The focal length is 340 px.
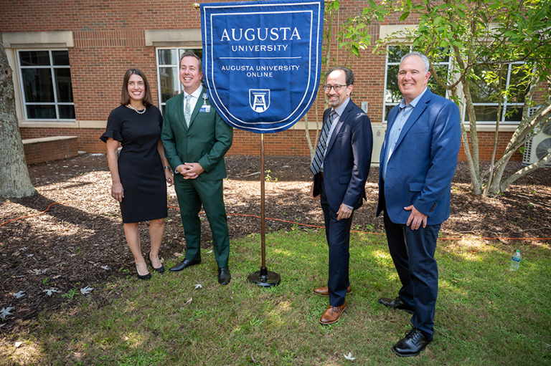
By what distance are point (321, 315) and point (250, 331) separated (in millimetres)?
636

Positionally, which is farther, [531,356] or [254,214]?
[254,214]

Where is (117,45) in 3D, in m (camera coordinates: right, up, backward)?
(-4.96, 4.32, -10.68)

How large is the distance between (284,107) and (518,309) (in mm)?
2842

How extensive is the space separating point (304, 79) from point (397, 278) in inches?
90.2

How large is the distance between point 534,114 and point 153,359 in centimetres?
671

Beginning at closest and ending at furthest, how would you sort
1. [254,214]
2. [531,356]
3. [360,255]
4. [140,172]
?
[531,356] < [140,172] < [360,255] < [254,214]

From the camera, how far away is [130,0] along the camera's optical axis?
10352 mm

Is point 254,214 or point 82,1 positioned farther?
point 82,1

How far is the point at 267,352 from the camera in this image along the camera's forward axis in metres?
2.59

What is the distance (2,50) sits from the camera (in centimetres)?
589

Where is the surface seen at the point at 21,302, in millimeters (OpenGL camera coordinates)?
(-2359, -1111, -3158)

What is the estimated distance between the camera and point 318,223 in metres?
5.25

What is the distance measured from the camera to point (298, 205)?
5.97 metres

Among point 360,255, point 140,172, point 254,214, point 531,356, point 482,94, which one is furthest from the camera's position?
point 482,94

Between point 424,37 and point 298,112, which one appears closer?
point 298,112

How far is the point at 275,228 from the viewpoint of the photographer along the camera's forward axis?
511 centimetres

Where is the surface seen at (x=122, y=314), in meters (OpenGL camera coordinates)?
(-1.36, -1.17, -3.01)

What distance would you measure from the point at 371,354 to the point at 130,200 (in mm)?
2590

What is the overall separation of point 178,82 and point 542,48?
9601mm

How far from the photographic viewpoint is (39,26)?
10.9 metres

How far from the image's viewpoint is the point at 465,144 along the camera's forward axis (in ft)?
20.5

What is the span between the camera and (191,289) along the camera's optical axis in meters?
3.42
